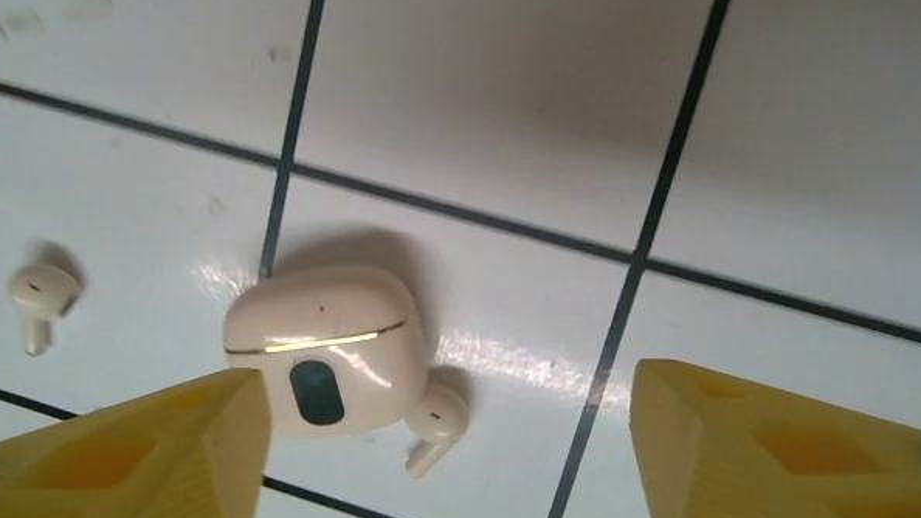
Operator: If the robot's other arm moved the pale pinkish charging case at (326, 348) into line with this gripper, toward which side of the image would it move it? Return JSON.
Robot: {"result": "right"}
Operator: Would a 20 mm forward shift leave the gripper's fingertips beyond the earbuds at (438, 416)? Return JSON.
Robot: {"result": false}
Operator: To avoid the earbuds at (438, 416), does the gripper need to move down or up in the image? Return JSON.
Robot: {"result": "up"}
